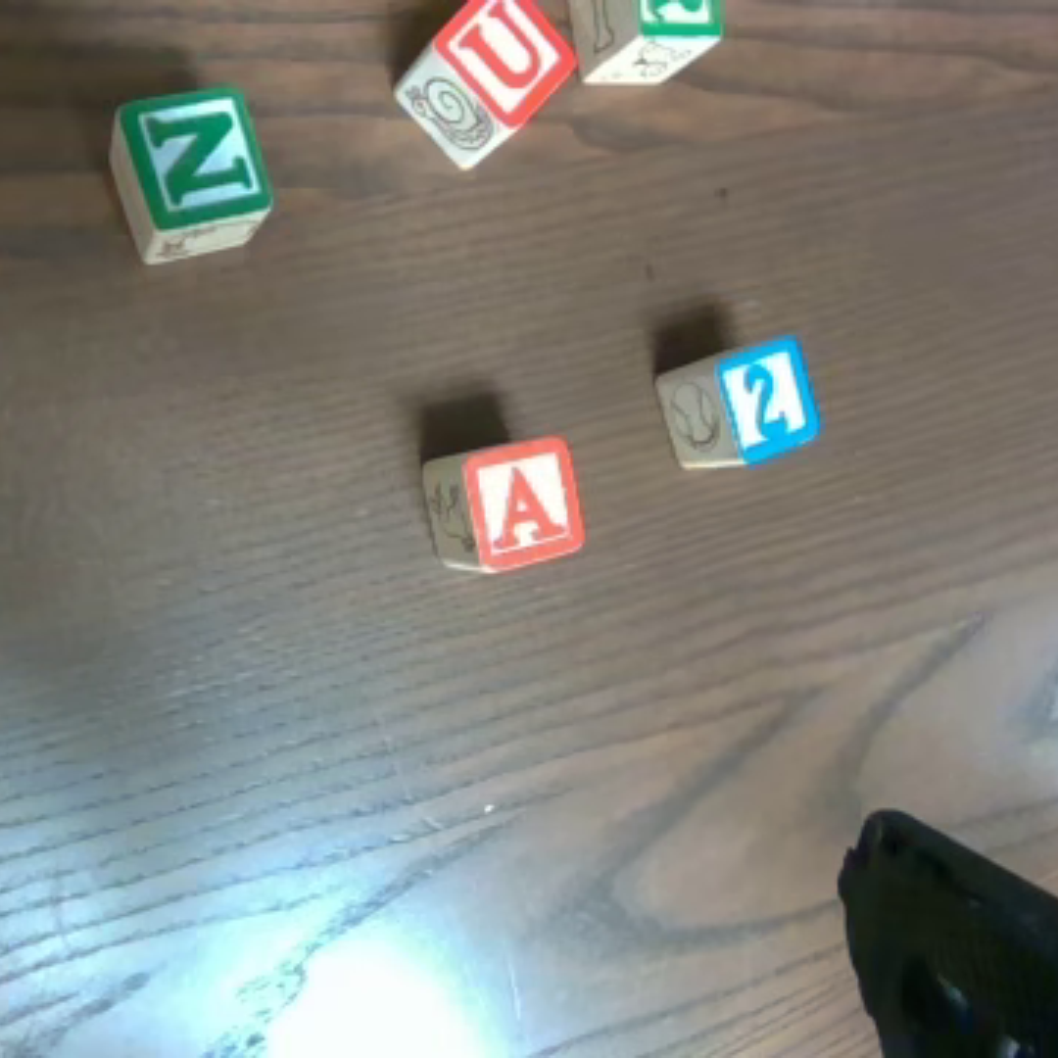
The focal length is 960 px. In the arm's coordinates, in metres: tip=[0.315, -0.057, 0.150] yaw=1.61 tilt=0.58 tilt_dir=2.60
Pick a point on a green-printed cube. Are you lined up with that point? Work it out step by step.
Green-printed cube: pixel (656, 54)
Going straight down, the gripper lands at: (177, 671)
Error right in the picture ≈ 0.125 m
Error up in the picture ≈ 0.171 m
Picture right, in the arm's axes = (cos(yaw), sin(yaw)) = (cos(1.61), sin(1.61)) = (-0.039, 0.999)
Picture up, in the arm's axes = (-sin(yaw), cos(yaw)) = (-0.999, -0.039)
Move = error right · picture right + error up · picture up = 0.125 · (-0.039, 0.999) + 0.171 · (-0.999, -0.039) = (-0.176, 0.118) m
Goal = tip + move = (0.315, -0.057) + (-0.176, 0.118) = (0.139, 0.061) m
Length of the move = √((-0.176)² + 0.118²) = 0.212 m
Lined up (within 0.02 m)? 0.212 ≥ 0.02, so no
